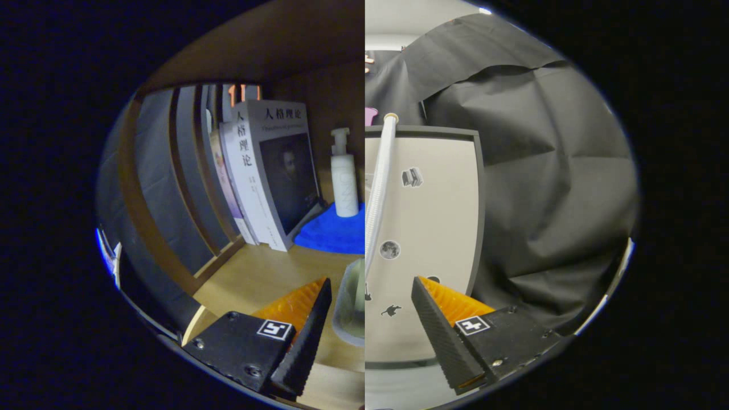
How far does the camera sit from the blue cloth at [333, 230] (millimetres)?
280
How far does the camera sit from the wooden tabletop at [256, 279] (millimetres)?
205
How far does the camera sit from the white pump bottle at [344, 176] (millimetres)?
313
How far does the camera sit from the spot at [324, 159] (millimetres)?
344
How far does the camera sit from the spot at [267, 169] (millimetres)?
221
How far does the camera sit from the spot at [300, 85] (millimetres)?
266
